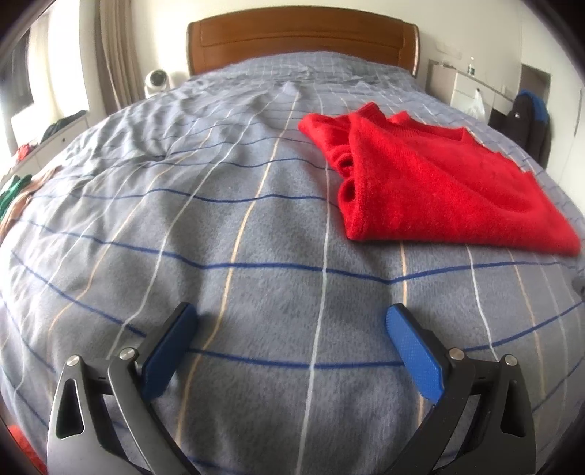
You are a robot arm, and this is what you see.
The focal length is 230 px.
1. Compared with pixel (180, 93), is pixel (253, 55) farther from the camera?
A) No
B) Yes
B
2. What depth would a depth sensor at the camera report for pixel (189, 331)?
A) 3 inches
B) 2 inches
A
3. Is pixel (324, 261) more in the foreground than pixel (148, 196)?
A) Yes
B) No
A
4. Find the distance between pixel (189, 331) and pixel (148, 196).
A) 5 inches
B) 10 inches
A
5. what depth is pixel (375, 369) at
3 inches.
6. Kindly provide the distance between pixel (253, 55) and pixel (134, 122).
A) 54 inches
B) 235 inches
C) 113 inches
A
